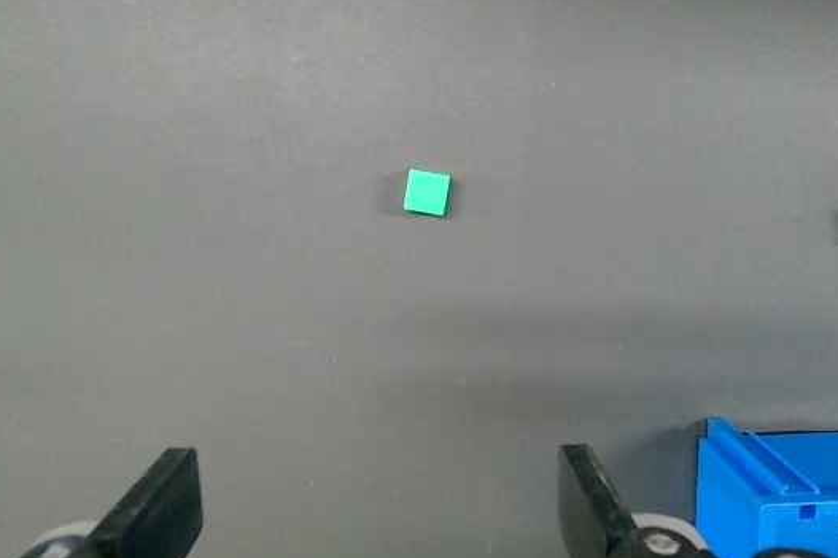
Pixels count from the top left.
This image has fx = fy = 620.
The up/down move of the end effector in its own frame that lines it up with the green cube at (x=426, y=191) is 8 cm up.
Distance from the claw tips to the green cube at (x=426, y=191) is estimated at 40 cm.
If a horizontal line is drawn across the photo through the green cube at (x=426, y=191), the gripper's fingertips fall below it.
